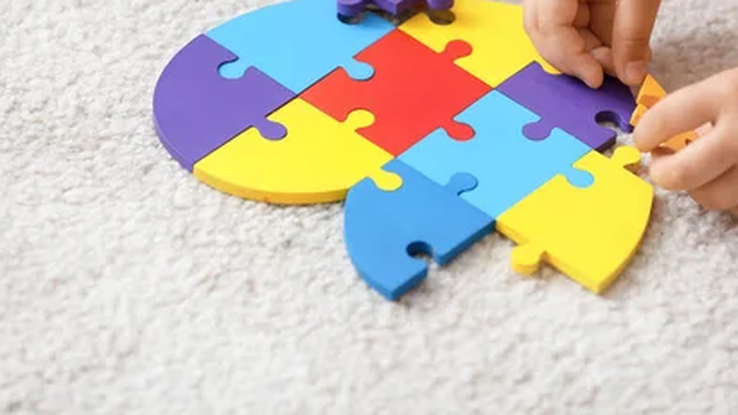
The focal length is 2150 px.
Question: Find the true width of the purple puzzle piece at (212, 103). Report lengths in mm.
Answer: Maybe 70 mm.

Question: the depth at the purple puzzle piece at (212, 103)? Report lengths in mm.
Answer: Roughly 1069 mm.

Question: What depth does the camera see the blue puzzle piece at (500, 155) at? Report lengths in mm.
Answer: The depth is 1046 mm.

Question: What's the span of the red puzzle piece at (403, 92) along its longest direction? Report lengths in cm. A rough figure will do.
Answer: around 9 cm

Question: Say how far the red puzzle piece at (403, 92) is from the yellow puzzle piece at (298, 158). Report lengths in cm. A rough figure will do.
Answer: Around 7 cm.

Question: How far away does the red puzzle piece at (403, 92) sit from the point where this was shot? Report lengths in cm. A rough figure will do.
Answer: About 108 cm.

